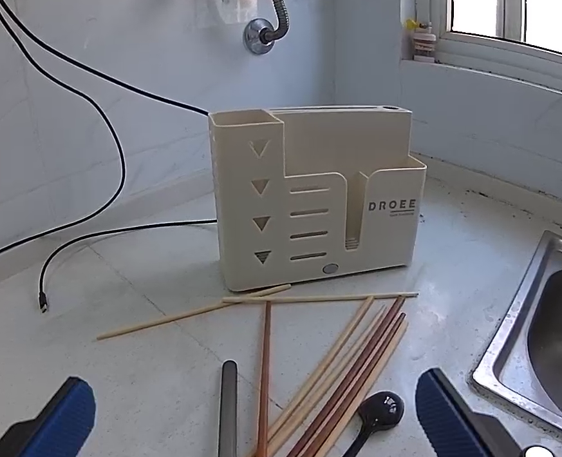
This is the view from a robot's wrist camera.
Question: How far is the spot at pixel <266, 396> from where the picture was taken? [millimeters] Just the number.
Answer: 277

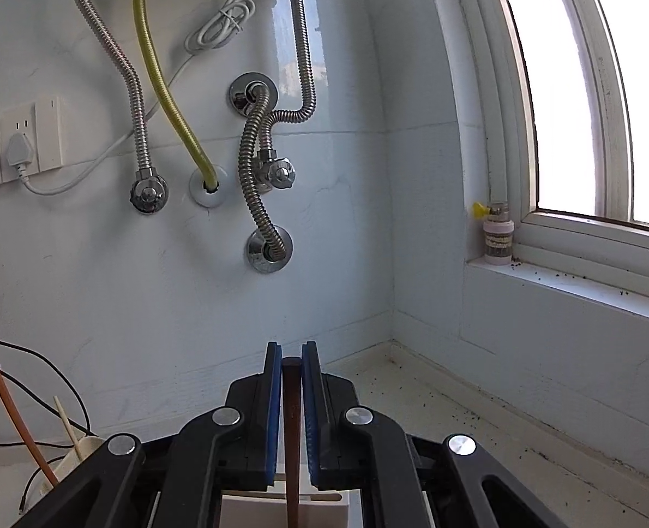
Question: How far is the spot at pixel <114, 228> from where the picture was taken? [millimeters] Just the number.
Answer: 345

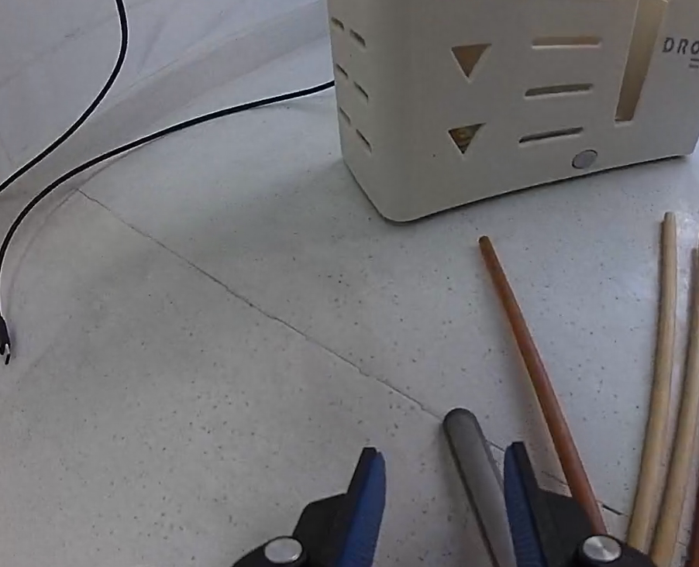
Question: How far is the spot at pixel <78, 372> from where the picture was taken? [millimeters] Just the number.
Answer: 189

